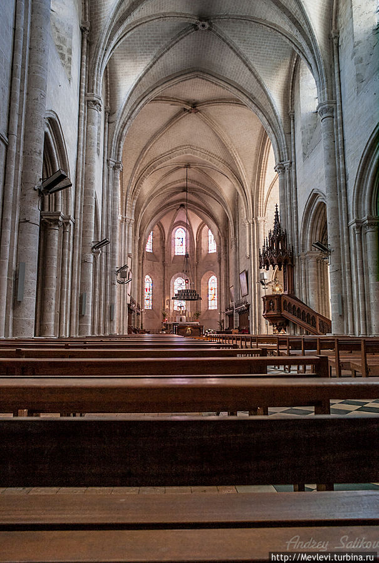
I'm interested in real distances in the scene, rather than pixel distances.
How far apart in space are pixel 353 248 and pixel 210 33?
11.3 metres

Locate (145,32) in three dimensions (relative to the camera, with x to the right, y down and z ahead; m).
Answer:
(-1.67, -9.49, 15.64)

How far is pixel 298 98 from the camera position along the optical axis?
646 inches

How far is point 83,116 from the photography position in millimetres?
11867

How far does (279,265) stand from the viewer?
16547 mm

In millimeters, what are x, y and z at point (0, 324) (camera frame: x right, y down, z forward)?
(-2960, 678, 6453)

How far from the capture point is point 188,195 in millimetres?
33938

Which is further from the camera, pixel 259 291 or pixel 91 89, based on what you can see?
pixel 259 291

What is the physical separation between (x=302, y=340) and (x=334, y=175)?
8027 mm

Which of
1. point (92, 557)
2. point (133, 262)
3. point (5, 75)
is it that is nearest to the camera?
point (92, 557)

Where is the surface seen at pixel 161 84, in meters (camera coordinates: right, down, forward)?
(-1.23, -8.77, 18.28)

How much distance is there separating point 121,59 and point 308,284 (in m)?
11.4

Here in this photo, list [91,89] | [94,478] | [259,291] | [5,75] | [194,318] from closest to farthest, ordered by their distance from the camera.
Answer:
[94,478] < [5,75] < [91,89] < [259,291] < [194,318]

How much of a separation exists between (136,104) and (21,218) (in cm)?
1250

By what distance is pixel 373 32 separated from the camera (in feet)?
36.2

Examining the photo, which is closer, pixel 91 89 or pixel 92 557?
pixel 92 557

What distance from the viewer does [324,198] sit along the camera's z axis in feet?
47.1

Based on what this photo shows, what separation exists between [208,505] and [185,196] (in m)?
34.5

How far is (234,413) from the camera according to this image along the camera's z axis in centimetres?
310

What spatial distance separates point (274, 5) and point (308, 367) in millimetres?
12118

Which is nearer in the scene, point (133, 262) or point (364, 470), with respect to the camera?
point (364, 470)

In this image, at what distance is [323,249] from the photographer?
1249cm

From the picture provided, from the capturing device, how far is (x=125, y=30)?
14.0m
